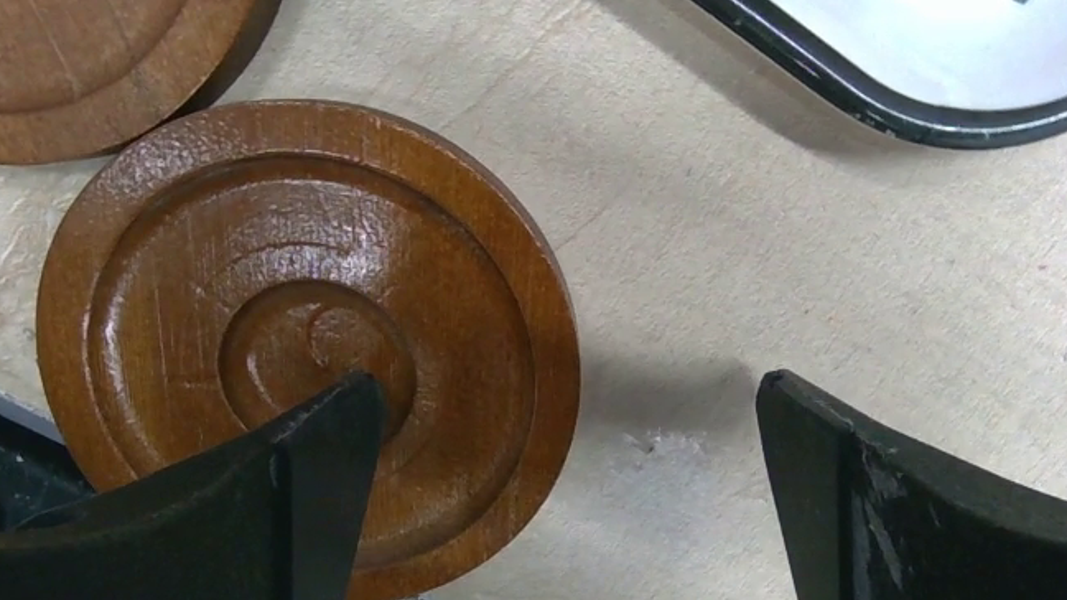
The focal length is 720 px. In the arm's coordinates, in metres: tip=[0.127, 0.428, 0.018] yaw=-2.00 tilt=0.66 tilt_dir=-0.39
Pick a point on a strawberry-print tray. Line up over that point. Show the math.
Strawberry-print tray: pixel (973, 20)
Spot straight below the gripper: (570, 384)
Offset right in the picture: about 0.075 m
Offset up in the picture: about 0.071 m
Picture right, in the arm's axes = (cos(yaw), sin(yaw)) = (cos(-2.00), sin(-2.00)) = (-0.416, -0.909)
Picture up, in the arm's axes = (-sin(yaw), cos(yaw)) = (0.909, -0.416)
Move = offset right * picture right + offset up * picture up = 0.075 * (-0.416, -0.909) + 0.071 * (0.909, -0.416) = (0.033, -0.098) m
Target = tip + move = (0.127, 0.428) + (0.033, -0.098) = (0.160, 0.330) m
Distance to move = sqrt(0.033^2 + (-0.098)^2) = 0.103 m
Lined up already (within 0.02 m)? 0.103 >= 0.02, so no
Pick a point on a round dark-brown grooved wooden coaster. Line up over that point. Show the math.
Round dark-brown grooved wooden coaster: pixel (290, 246)
Spot straight below the gripper: (570, 384)
Offset right in the picture: about -0.053 m
Offset up in the picture: about 0.030 m
Picture right, in the arm's axes = (cos(yaw), sin(yaw)) = (cos(-2.00), sin(-2.00)) = (-0.416, -0.909)
Picture up, in the arm's axes = (-sin(yaw), cos(yaw)) = (0.909, -0.416)
Move = offset right * picture right + offset up * picture up = -0.053 * (-0.416, -0.909) + 0.030 * (0.909, -0.416) = (0.049, 0.036) m
Target = tip + move = (0.127, 0.428) + (0.049, 0.036) = (0.176, 0.464) m
Distance to move = sqrt(0.049^2 + 0.036^2) = 0.061 m
Lined up already (within 0.02 m)? 0.061 >= 0.02, so no
